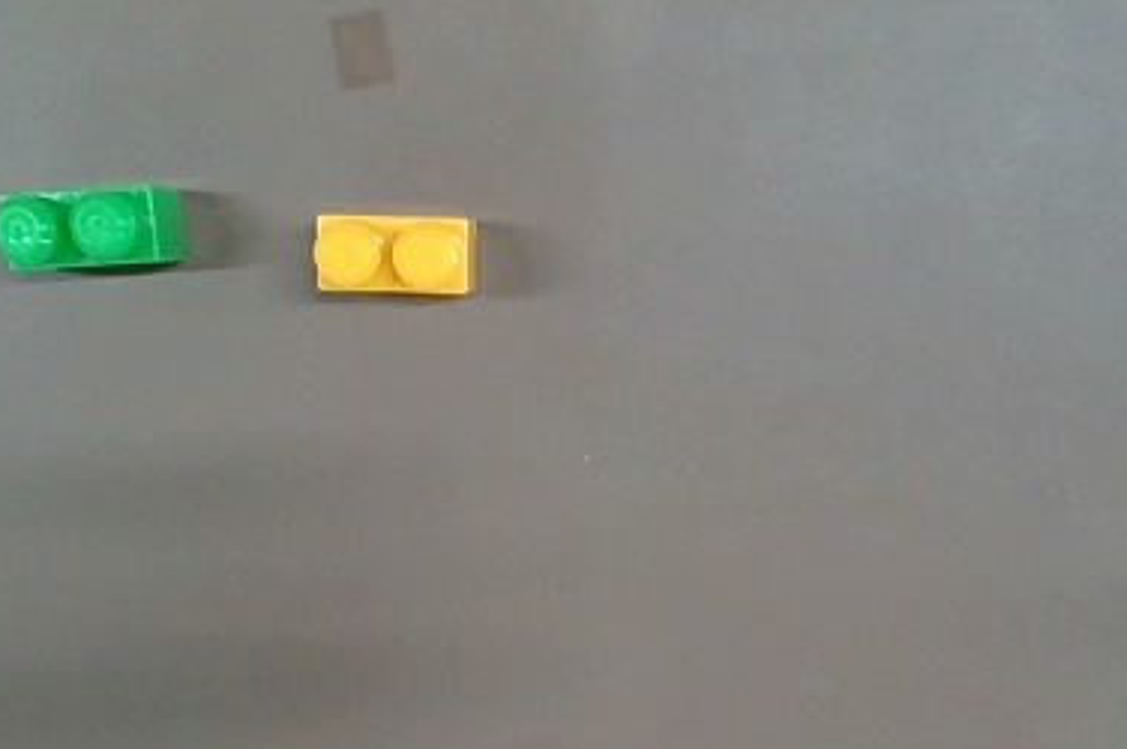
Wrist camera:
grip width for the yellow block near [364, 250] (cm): 3.0
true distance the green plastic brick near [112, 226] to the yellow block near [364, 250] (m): 0.098
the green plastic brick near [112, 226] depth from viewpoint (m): 0.456
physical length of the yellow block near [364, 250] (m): 0.063
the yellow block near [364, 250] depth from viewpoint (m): 0.468
